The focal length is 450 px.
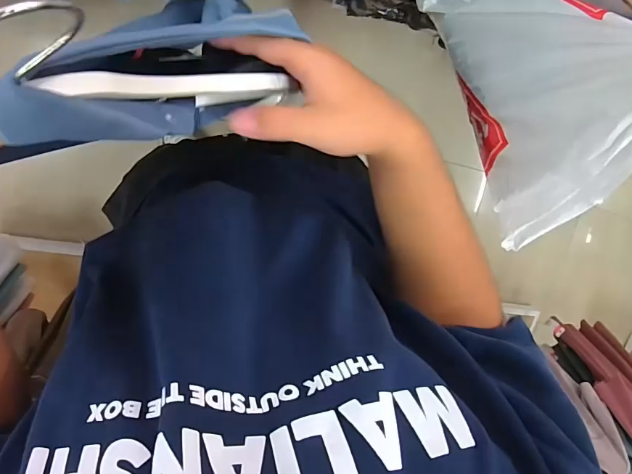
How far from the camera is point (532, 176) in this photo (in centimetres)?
48.8

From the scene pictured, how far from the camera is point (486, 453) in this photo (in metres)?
0.20

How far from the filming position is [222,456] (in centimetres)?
18.9

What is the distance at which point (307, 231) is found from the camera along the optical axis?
1.188 ft

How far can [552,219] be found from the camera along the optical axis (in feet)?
1.57

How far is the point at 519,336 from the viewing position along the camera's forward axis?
362 millimetres

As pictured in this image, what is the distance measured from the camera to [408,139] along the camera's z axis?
32.3cm

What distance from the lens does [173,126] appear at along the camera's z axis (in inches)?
9.63

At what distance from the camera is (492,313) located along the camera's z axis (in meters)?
0.38
